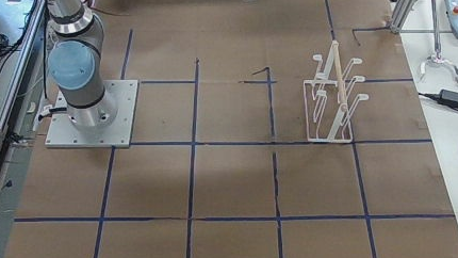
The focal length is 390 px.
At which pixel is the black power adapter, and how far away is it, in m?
(447, 96), 1.338 m
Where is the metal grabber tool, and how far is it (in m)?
(438, 58), 1.433 m
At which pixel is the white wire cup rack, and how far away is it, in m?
(331, 101), 1.234 m
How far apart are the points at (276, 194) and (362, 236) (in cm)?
25.1
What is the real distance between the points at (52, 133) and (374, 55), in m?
1.080
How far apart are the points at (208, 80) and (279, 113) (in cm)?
26.7
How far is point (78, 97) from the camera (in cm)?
108.3
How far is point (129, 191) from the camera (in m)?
1.109
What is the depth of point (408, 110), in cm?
123.2
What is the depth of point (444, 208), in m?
1.068
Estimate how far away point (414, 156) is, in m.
1.151
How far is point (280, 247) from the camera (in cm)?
102.4
